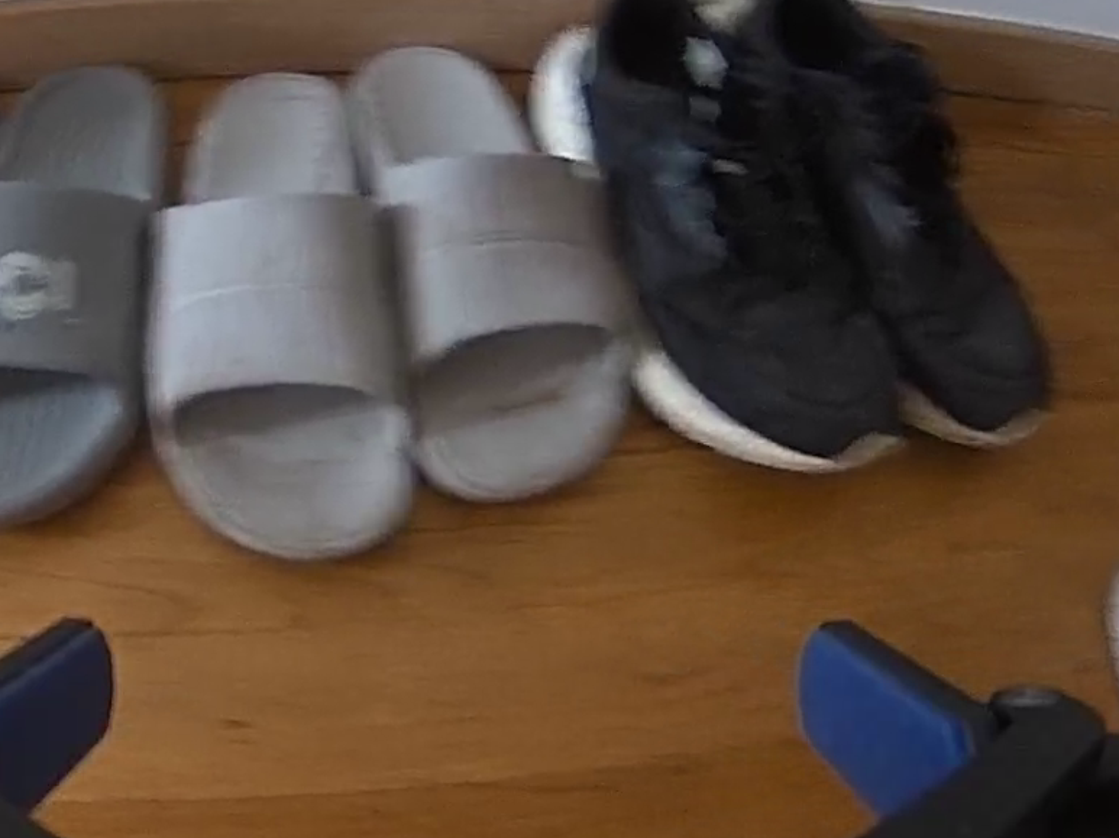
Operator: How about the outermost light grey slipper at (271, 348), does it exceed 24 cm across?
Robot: no
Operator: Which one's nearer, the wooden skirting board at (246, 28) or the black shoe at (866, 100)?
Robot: black shoe
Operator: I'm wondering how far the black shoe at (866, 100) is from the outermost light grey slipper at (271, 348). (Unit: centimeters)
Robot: 27
